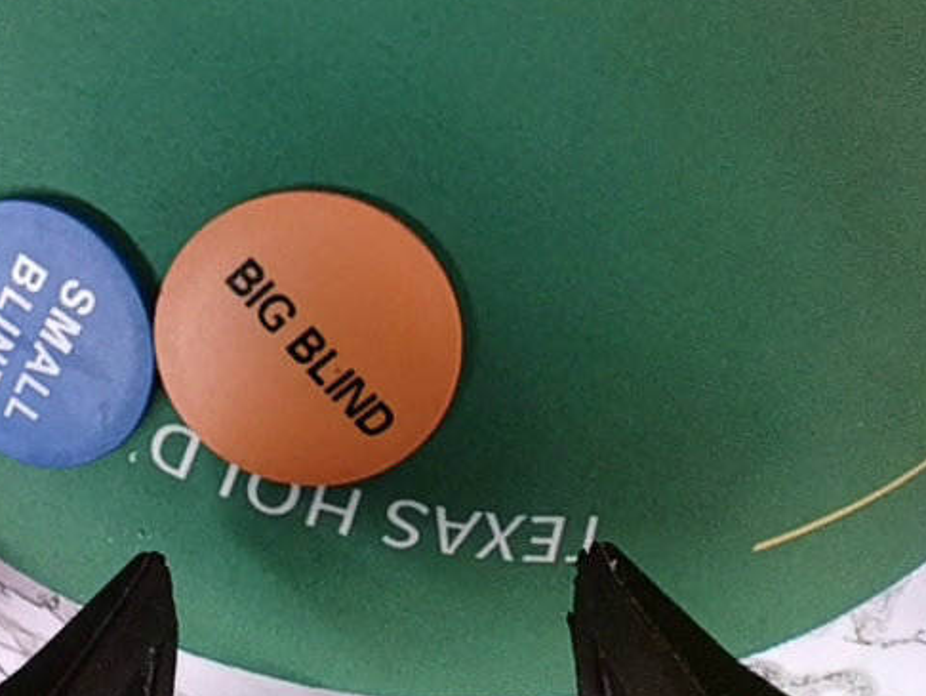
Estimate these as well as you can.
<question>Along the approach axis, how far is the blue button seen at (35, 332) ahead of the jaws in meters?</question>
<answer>Around 0.024 metres</answer>
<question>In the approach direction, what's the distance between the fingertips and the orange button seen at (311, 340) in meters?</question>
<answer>Around 0.023 metres</answer>
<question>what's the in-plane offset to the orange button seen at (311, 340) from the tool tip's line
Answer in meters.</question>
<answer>Left: 0.010 metres, then up: 0.032 metres</answer>
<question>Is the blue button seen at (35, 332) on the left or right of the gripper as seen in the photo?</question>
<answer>Left</answer>
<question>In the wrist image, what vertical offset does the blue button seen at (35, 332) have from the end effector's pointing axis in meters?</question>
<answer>Up: 0.032 metres</answer>
